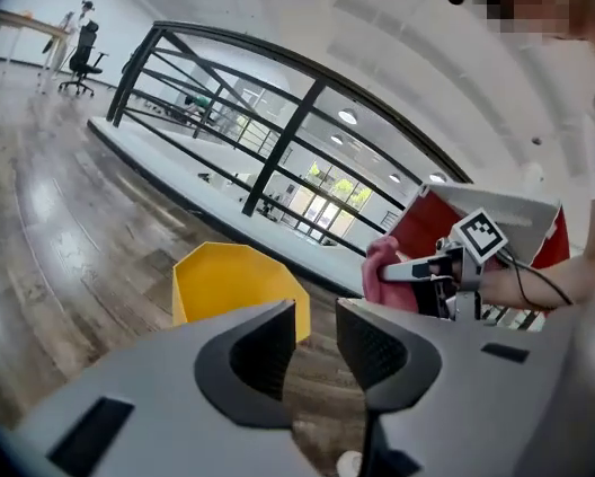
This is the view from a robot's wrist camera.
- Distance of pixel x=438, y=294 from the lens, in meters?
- About 0.209 metres
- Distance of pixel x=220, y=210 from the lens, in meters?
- About 0.880 metres
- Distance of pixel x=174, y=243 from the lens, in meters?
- About 0.624 metres
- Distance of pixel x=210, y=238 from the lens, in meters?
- About 0.776 metres
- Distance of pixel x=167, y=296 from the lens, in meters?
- About 0.444 metres
